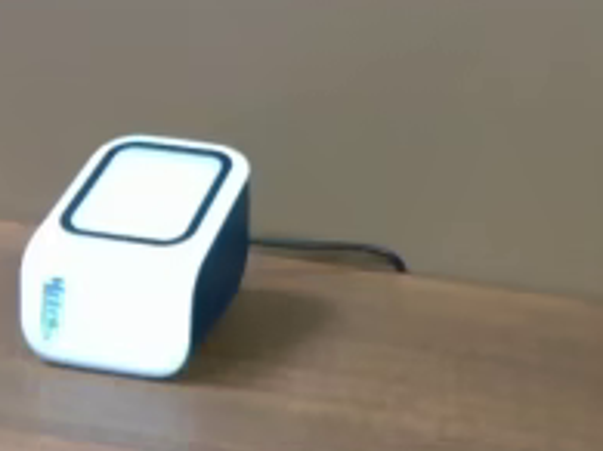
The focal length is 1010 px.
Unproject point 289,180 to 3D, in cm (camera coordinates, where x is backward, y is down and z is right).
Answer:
(-64.4, -2.7, -0.5)

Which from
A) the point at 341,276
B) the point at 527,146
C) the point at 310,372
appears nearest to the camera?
the point at 310,372

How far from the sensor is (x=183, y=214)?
53.6 centimetres

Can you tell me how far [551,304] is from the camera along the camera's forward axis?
60.1cm

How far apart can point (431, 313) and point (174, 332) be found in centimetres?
15.9

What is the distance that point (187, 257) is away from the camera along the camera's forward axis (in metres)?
0.510

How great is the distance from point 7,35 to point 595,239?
383 millimetres

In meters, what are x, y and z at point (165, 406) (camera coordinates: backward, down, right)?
(-0.493, 0.087, -0.063)

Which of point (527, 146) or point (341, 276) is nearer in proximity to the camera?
point (527, 146)

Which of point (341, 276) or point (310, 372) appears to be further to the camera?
point (341, 276)

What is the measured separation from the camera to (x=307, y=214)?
648 mm

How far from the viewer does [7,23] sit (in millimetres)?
664

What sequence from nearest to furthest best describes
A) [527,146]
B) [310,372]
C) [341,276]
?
1. [310,372]
2. [527,146]
3. [341,276]

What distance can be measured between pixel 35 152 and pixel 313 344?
250mm

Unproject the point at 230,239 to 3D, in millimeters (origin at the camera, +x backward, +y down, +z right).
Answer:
(-545, 8, -35)

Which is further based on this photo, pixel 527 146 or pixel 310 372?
pixel 527 146

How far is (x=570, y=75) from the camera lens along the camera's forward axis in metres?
0.562

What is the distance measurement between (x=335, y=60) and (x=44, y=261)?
204mm

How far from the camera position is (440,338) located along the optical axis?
0.558 m

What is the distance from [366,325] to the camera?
574 mm

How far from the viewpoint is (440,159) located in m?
0.606

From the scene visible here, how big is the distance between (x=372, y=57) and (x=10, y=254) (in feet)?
0.847

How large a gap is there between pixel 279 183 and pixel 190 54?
3.69 inches
